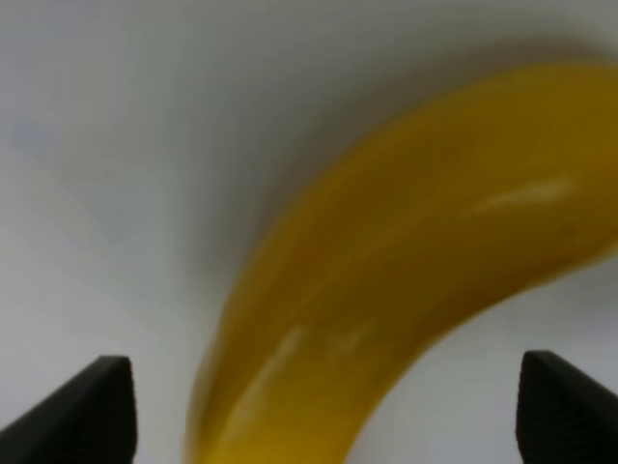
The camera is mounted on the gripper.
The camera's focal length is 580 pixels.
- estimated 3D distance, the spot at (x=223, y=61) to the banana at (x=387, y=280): 0.052 m
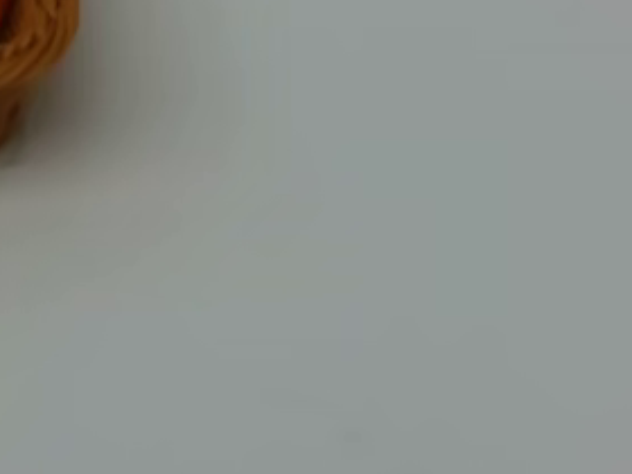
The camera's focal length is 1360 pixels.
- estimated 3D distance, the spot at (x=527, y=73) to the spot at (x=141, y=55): 0.158 m
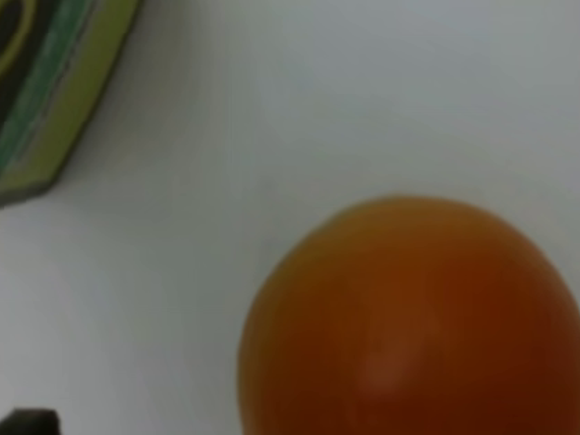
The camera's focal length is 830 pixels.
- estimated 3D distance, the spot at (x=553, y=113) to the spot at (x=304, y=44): 0.054 m
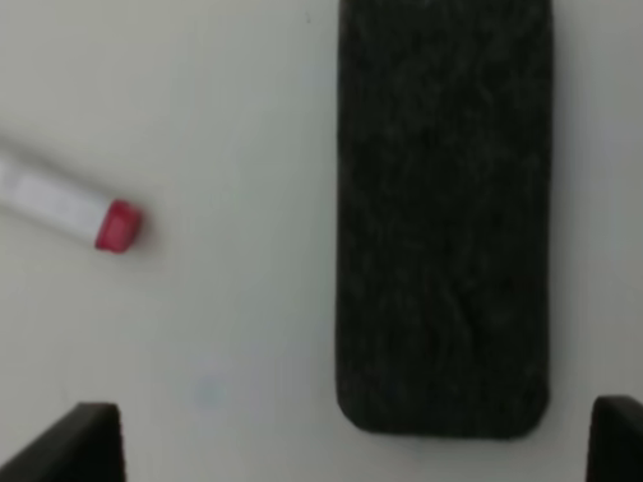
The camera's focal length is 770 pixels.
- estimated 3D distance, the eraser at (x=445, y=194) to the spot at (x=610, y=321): 0.054 m
